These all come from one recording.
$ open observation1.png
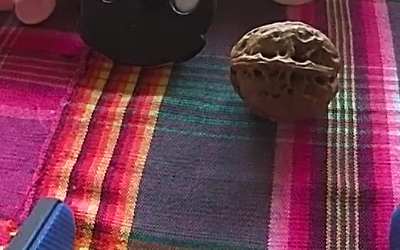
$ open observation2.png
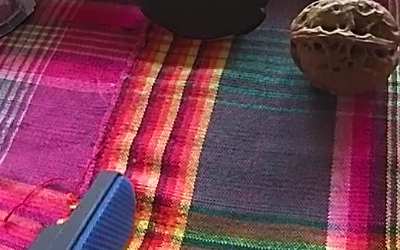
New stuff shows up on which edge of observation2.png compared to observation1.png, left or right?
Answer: Left
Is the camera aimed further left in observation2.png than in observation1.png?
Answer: Yes
